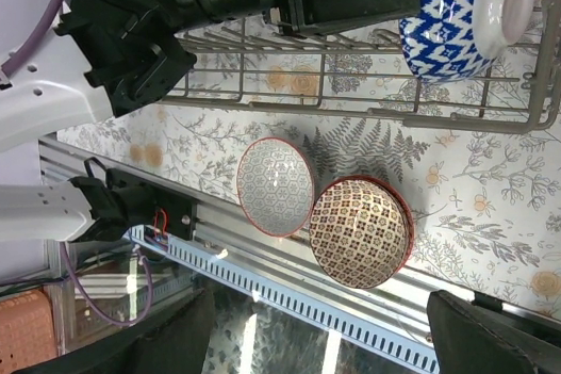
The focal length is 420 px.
### Is the blue zigzag bowl seen at (478, 2) on the left or right of the gripper as seen in the photo?
(A) right
(B) left
A

### Along the gripper's pointing direction, would the dish rack seen at (244, 71) lie beyond a 600 millimeters advance?
(A) No
(B) Yes
A

### Give the lateral move that would center the gripper on the dish rack seen at (244, 71).
(A) 97 millimeters to the right
(B) 97 millimeters to the left
B

### Does the end effector need a leftward or rightward shift to align with the red-rimmed bowl seen at (362, 234)?
(A) right
(B) left
A

